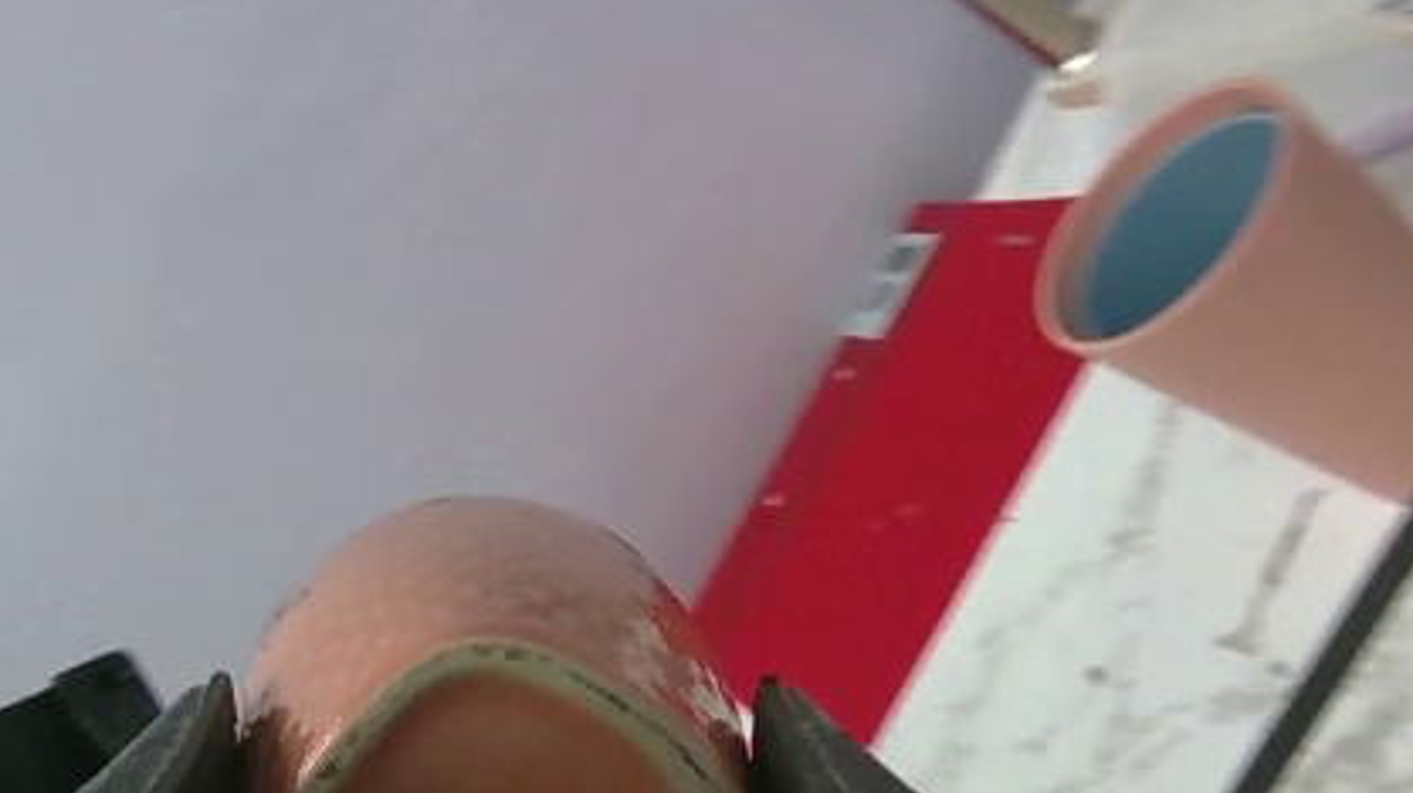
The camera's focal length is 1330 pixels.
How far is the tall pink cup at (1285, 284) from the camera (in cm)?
34.2
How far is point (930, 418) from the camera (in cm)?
69.6
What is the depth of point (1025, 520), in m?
0.584
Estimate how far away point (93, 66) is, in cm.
71.5
